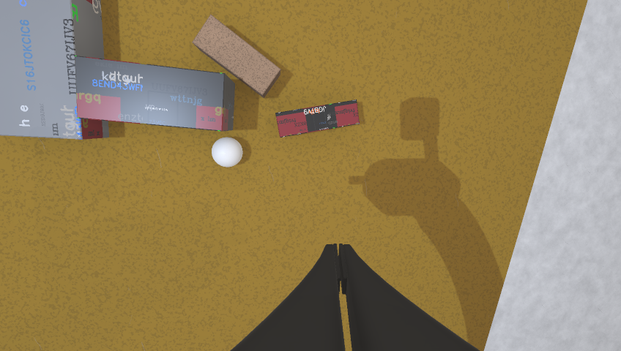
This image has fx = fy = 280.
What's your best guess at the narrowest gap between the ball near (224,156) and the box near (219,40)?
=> approx. 6cm
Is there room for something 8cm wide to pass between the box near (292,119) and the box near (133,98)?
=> no
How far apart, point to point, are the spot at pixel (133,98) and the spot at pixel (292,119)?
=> approx. 15cm
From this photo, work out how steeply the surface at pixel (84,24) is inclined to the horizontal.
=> approx. 90 deg
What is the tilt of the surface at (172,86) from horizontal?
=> approx. 0 deg
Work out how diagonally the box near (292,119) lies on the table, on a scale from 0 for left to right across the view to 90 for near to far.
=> approx. 9 deg
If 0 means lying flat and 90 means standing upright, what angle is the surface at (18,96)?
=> approx. 0 deg
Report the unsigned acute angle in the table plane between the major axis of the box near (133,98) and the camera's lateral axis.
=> approx. 5 deg
